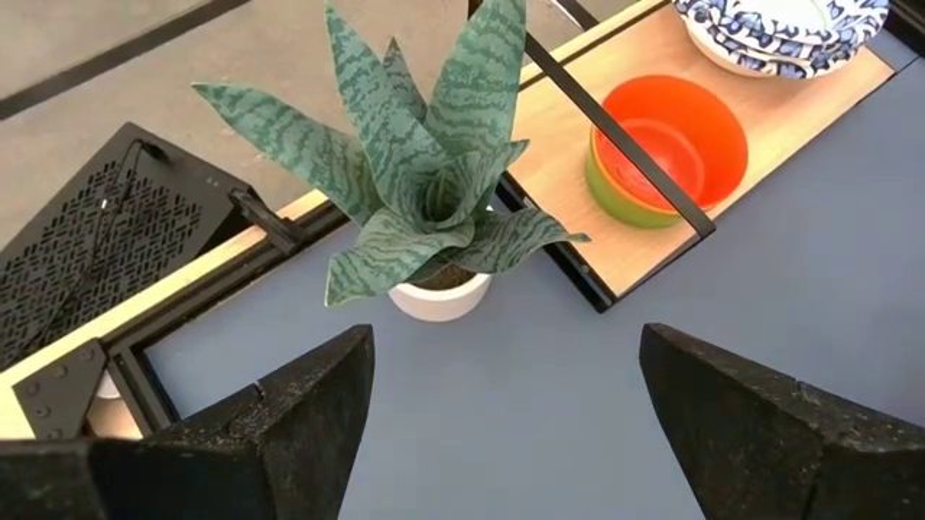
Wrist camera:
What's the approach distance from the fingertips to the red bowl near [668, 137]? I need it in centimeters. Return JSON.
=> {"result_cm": 31.7}
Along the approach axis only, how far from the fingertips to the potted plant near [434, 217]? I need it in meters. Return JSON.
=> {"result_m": 0.192}
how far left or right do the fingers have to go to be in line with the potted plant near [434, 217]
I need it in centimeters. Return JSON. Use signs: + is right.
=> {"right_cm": -3.1}
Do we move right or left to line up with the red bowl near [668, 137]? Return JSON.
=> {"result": "right"}
